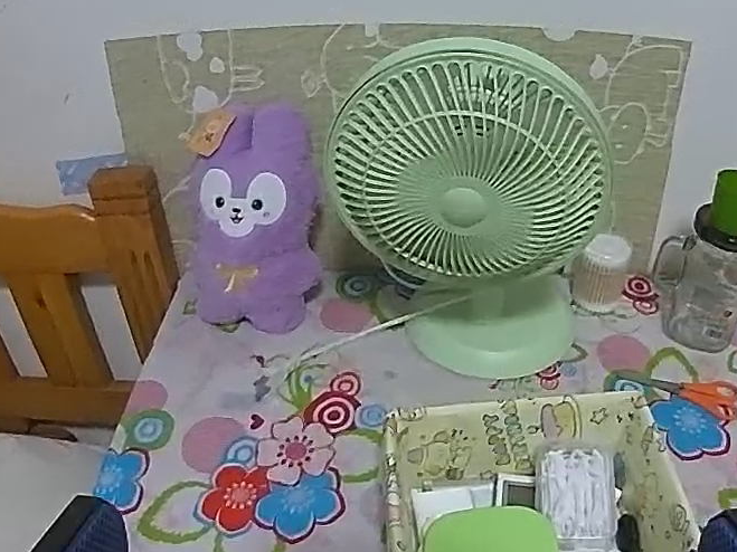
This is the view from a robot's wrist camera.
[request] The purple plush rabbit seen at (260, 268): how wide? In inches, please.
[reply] 4.6 in
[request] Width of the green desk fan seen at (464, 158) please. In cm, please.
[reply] 21.6 cm
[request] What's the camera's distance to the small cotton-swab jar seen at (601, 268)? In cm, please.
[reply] 69.4 cm
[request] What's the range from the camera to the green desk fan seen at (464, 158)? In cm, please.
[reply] 46.4 cm
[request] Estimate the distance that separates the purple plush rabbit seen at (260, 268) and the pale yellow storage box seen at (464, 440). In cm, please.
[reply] 28.2 cm
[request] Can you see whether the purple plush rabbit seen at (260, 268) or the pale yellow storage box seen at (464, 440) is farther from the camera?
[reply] The purple plush rabbit
